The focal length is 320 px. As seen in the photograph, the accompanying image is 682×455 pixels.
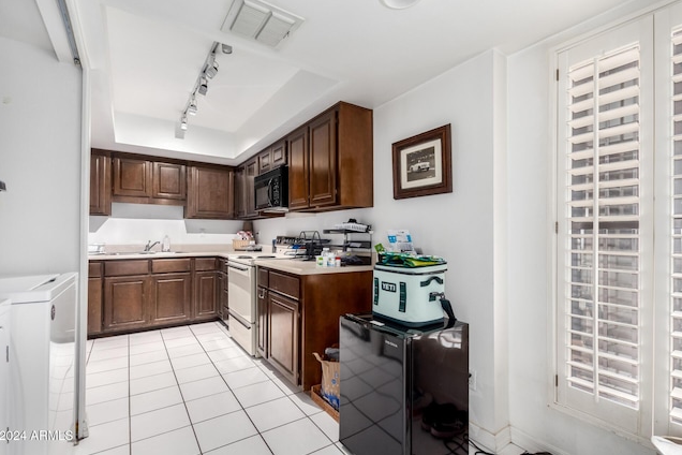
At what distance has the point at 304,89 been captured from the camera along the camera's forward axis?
9.15ft

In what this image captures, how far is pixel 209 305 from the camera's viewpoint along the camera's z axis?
4269 mm

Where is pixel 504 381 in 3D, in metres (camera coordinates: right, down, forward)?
(0.98, 0.93, 1.91)

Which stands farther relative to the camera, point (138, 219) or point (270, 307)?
point (138, 219)

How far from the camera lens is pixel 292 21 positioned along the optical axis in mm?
1667

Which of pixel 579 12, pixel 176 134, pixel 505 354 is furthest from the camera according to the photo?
pixel 176 134

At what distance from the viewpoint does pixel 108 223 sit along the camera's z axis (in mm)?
4234

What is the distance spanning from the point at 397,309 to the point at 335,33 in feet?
5.14

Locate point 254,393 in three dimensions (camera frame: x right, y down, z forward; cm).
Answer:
(-66, 126, 241)

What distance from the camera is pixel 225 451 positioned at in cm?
177

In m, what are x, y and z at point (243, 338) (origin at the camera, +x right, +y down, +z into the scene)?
(-0.99, 1.13, 3.21)

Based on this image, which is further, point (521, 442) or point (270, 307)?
point (270, 307)

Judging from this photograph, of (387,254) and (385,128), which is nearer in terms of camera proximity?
(387,254)

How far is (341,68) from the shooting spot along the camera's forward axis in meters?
2.13

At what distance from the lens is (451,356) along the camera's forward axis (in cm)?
169

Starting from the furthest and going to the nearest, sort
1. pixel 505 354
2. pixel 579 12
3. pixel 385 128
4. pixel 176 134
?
pixel 176 134 → pixel 385 128 → pixel 505 354 → pixel 579 12

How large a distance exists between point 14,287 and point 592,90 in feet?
9.07

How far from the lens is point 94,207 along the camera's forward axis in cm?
390

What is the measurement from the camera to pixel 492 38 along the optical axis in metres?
1.80

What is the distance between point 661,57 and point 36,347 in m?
2.76

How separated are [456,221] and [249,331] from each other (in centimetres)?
218

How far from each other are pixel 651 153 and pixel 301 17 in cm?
178

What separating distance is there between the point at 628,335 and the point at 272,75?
3.10 metres
